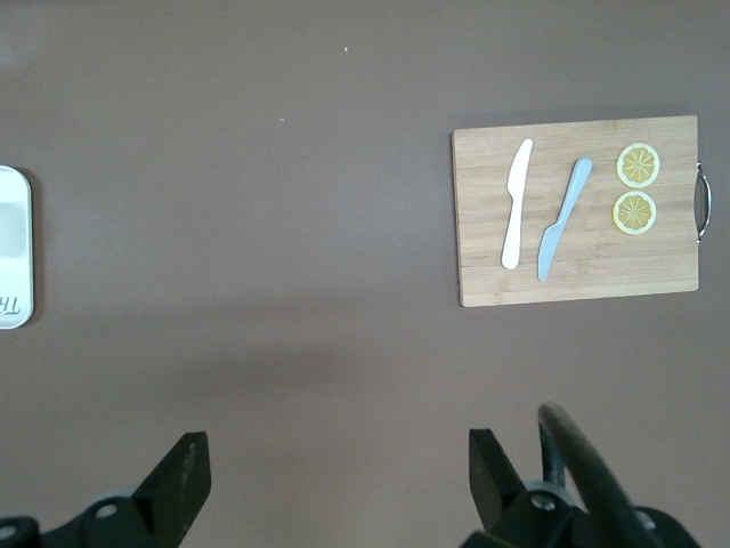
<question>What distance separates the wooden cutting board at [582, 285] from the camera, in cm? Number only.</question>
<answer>60.3</answer>
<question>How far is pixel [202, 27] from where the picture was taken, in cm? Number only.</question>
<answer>58.0</answer>
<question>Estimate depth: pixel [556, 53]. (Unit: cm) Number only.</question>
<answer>58.9</answer>
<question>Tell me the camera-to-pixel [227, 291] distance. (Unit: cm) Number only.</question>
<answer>60.6</answer>
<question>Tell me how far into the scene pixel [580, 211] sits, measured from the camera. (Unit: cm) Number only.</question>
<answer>59.4</answer>
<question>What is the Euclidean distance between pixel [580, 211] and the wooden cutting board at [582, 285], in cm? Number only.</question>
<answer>10.1</answer>
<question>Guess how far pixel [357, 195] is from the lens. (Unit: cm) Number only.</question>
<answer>59.9</answer>
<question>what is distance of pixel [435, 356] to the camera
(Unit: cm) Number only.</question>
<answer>61.6</answer>
